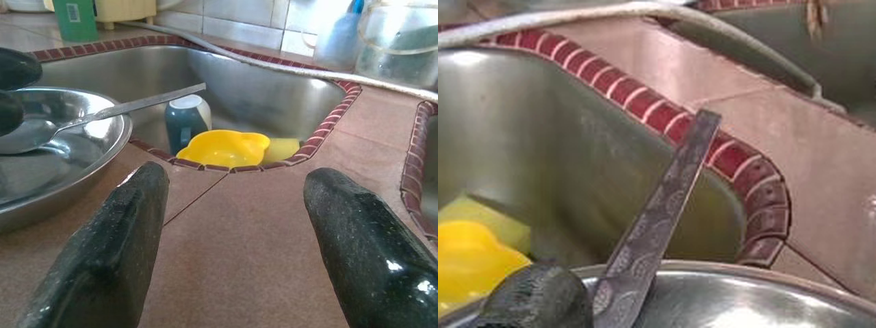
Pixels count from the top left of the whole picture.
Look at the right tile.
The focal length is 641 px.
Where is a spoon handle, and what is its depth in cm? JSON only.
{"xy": [650, 226], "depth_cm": 17.0}
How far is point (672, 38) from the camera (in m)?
0.436
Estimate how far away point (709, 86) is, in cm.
36.0
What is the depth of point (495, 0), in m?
0.449
